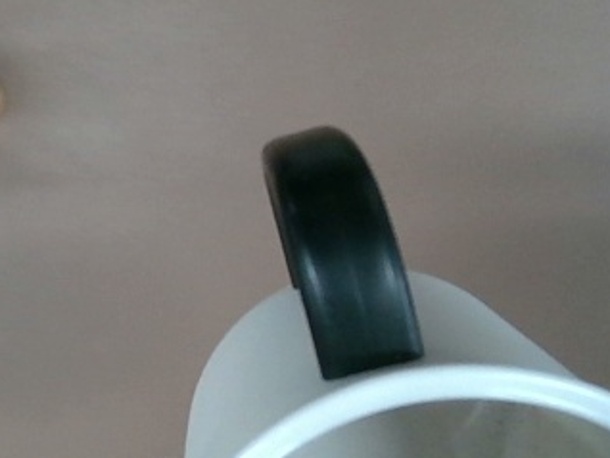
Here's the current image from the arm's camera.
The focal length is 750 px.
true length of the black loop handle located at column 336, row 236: 3.9 cm.
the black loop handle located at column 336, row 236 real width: 1.6 cm.
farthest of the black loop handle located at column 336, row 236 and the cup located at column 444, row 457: The cup.
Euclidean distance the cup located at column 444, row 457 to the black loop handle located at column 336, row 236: 10.6 cm.
